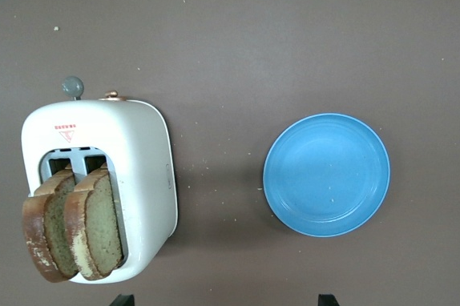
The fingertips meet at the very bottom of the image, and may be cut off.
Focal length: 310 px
- Which direction along each gripper axis, and how far, to get the fingertips on the bread slice seen at <42, 210>?
(1) right by 18 centimeters, up by 3 centimeters and forward by 13 centimeters
(2) left by 18 centimeters, down by 3 centimeters and forward by 13 centimeters
(3) right by 18 centimeters, down by 3 centimeters and forward by 13 centimeters
(4) left by 18 centimeters, up by 3 centimeters and forward by 13 centimeters
- (4)
- How far left or right of the fingertips is the toaster?
(1) left by 14 centimeters
(2) right by 14 centimeters
- (1)
- Project the fingertip-to-toaster vector onto the approach axis: how long is it?
(1) 18 centimeters
(2) 10 centimeters
- (1)
